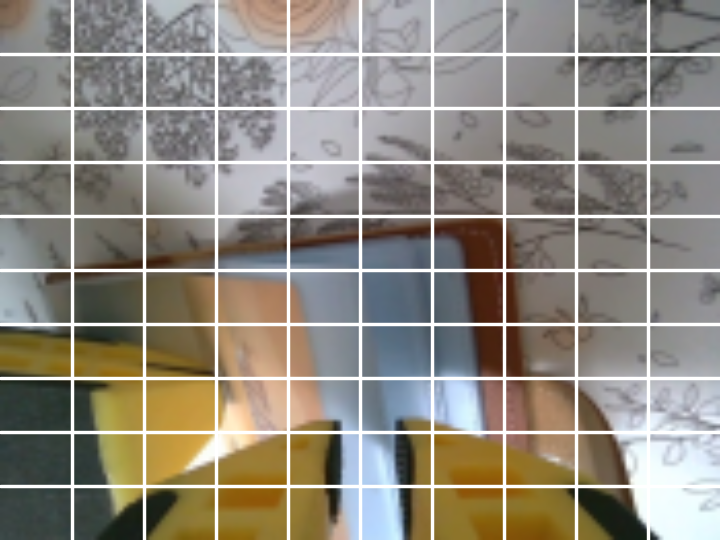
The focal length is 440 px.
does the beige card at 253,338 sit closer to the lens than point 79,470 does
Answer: No
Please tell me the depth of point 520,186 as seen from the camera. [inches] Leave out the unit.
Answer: 3.8
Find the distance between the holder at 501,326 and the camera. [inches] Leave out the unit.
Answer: 4.1
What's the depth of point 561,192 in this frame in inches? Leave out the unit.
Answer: 3.7
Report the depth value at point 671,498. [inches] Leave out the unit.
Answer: 4.1
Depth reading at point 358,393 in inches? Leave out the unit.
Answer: 4.5
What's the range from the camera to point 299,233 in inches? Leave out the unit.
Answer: 4.8
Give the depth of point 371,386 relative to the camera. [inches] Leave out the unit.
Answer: 4.5
